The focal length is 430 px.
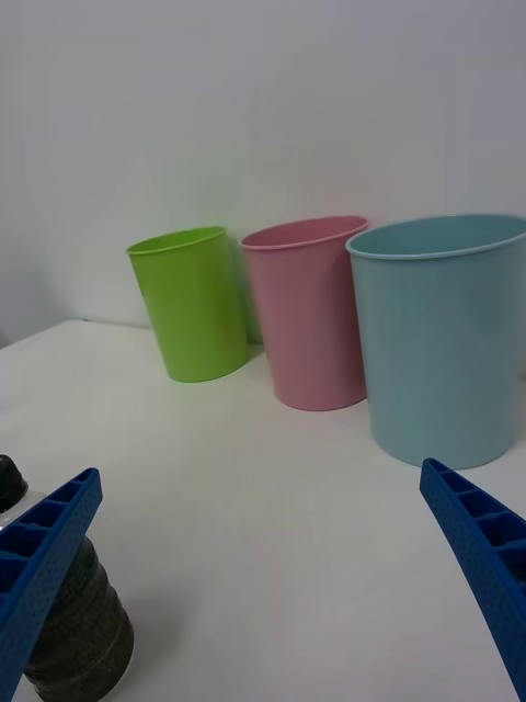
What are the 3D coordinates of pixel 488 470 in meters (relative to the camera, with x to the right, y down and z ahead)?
(0.226, 0.114, 0.420)

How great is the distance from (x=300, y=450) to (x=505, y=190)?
0.37 meters

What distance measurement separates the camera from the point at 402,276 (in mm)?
365

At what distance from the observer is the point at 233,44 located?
579 millimetres

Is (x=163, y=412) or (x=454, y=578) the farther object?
(x=163, y=412)

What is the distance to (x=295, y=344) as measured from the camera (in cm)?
53.8

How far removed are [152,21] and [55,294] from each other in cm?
79.1

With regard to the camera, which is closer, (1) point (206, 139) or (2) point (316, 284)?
(2) point (316, 284)

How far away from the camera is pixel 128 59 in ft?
2.27

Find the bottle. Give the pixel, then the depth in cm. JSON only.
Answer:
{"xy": [82, 642], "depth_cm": 27.4}

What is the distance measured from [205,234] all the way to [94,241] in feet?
1.23

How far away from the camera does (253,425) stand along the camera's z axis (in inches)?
22.57

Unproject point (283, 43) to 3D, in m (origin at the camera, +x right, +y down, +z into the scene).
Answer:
(0.032, -0.396, 0.542)

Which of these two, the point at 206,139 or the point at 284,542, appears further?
the point at 206,139

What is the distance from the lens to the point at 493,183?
18.93 inches

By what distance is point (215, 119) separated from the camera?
2.127 ft

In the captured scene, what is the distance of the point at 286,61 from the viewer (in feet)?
1.80

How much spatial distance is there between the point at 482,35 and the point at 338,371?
0.38 m
